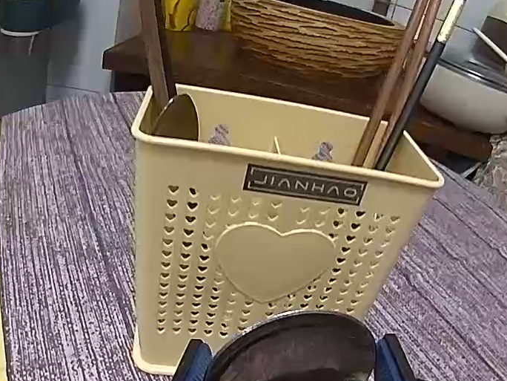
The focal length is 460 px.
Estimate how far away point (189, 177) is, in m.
0.182
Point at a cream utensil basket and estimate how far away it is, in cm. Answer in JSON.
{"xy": [270, 245], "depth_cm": 20.9}
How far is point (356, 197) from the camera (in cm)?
20.0
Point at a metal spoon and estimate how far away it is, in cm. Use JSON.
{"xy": [292, 376], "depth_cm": 11.8}
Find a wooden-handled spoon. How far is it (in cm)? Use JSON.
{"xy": [153, 30], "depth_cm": 20.1}
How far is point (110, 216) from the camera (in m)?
0.369
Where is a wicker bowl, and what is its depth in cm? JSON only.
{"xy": [314, 30], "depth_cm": 77.8}
